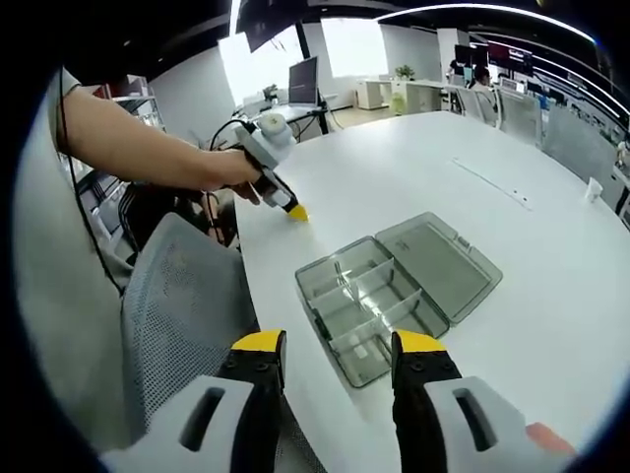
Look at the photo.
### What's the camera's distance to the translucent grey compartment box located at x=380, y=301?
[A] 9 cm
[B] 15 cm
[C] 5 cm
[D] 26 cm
D

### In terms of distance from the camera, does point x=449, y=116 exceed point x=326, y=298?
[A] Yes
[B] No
A

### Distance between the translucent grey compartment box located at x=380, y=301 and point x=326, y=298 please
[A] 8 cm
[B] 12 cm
A

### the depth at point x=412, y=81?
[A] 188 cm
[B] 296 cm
B

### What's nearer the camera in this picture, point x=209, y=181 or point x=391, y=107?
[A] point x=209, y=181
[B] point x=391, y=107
A

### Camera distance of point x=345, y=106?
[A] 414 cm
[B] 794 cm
A

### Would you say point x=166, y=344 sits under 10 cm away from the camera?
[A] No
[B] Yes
A

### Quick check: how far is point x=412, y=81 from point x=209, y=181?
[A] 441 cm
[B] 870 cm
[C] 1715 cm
A

